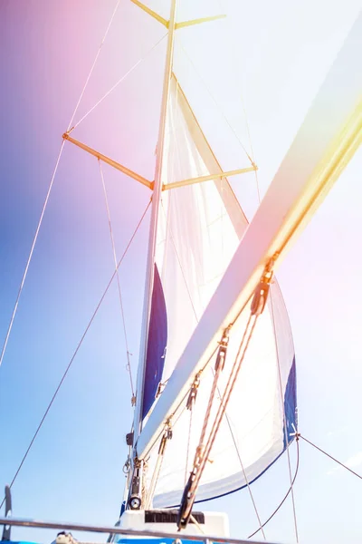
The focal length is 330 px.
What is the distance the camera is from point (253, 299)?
162cm

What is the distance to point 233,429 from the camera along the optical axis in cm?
472

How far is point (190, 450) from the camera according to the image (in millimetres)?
4602

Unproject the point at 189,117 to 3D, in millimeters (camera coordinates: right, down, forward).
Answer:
(177, -3168, 6727)

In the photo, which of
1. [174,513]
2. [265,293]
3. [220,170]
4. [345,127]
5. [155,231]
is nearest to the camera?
[345,127]

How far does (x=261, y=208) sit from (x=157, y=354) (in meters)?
2.98

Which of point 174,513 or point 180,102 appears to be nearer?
point 174,513

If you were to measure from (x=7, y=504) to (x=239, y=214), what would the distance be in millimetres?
5227

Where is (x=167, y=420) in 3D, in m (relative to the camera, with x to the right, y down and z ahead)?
(-0.12, 1.36, 3.01)

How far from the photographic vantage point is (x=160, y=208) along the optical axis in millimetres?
4906

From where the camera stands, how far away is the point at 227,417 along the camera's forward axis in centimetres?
459

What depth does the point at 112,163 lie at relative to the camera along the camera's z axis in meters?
5.73

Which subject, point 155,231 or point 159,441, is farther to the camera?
point 155,231

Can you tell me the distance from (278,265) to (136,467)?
3091 mm

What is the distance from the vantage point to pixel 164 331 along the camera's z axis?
424 cm

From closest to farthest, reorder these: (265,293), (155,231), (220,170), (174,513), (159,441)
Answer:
1. (265,293)
2. (174,513)
3. (159,441)
4. (155,231)
5. (220,170)

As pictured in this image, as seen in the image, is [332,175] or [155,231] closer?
[332,175]

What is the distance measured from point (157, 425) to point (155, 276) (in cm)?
208

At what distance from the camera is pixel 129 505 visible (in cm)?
320

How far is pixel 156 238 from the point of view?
466cm

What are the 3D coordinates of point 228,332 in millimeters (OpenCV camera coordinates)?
(275, 349, 1897)

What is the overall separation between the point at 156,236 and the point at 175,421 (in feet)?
8.22

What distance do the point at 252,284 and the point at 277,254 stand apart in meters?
0.20
